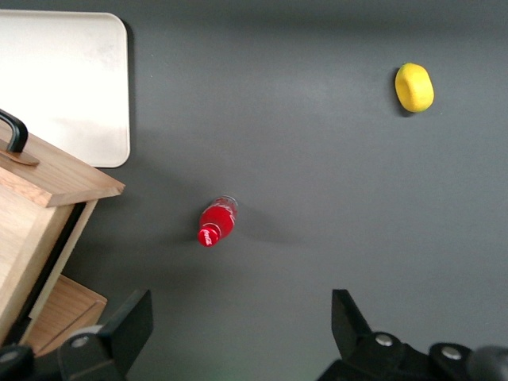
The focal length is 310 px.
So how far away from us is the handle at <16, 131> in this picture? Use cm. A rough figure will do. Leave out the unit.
30

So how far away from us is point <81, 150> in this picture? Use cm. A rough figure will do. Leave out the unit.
57

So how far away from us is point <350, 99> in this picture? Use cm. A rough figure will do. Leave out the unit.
56

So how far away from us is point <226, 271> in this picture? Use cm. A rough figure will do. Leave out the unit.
60

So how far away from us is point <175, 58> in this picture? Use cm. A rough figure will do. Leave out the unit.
55

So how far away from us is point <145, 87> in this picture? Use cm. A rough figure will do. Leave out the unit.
56

